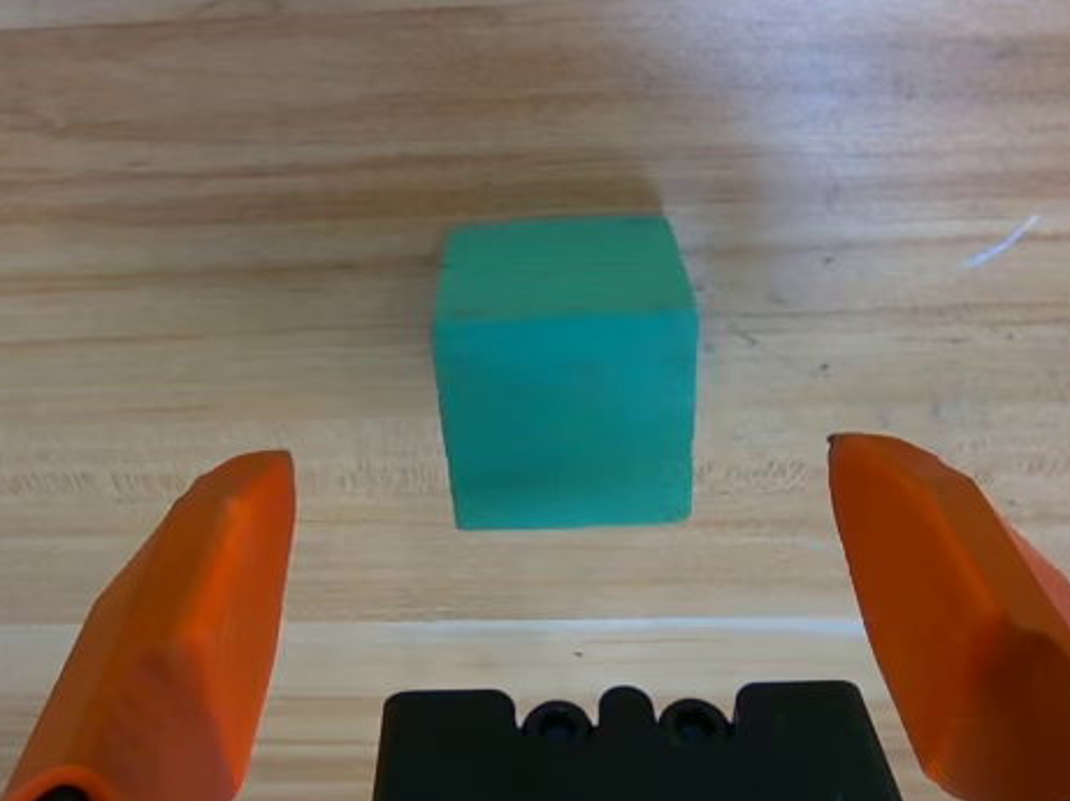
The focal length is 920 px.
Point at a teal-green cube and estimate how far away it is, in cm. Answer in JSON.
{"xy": [565, 316], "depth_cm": 13.6}
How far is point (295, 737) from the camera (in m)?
0.25
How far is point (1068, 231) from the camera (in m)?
0.17
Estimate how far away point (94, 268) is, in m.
0.18
